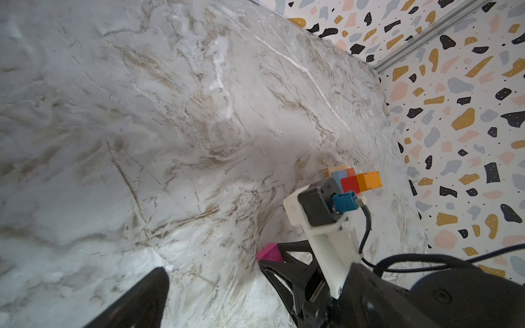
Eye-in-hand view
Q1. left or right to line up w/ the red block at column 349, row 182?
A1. Right.

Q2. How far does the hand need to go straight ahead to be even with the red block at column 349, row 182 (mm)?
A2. About 235 millimetres.

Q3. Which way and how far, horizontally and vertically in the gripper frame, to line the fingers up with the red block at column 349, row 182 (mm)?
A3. Right by 167 millimetres / down by 83 millimetres.

